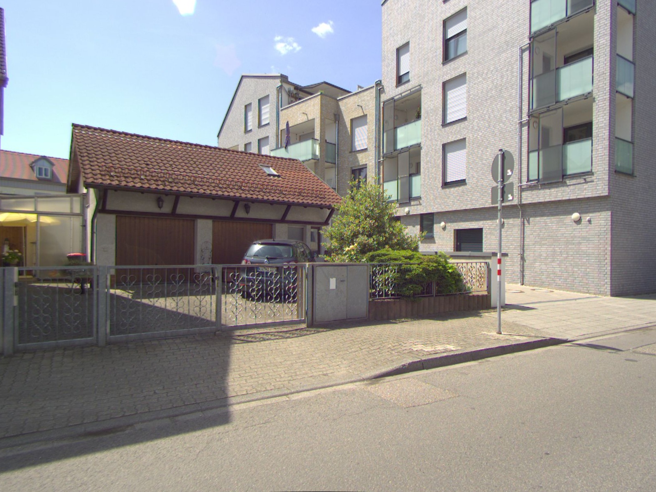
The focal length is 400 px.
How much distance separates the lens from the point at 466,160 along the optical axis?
1833 centimetres

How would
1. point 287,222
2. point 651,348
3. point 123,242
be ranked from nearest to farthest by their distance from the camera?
point 651,348 → point 123,242 → point 287,222

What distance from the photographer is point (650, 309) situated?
11015 mm

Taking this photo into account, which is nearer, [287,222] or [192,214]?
[192,214]

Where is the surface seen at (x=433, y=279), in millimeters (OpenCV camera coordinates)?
(2476, 763, 9534)

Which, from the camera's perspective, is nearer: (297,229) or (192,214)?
(192,214)

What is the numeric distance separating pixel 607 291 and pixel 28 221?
1959cm

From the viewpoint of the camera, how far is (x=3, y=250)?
14321 mm

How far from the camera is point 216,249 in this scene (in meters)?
14.3

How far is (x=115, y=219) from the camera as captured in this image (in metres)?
12.4

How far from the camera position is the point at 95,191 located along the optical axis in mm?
11905

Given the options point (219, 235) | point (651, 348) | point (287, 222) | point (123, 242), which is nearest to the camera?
point (651, 348)

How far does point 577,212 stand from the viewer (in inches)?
573

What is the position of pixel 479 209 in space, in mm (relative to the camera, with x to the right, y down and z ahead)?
(6680, -1534, 17996)

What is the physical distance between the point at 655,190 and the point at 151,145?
19.4 m

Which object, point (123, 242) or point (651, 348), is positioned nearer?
point (651, 348)

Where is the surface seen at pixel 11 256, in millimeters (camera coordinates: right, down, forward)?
(-11501, 379, 14500)

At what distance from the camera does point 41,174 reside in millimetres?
40066

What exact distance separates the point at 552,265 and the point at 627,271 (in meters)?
2.49

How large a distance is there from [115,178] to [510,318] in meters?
10.8

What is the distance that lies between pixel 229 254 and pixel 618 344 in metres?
11.5

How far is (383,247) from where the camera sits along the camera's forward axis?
984cm

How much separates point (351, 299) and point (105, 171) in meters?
8.10
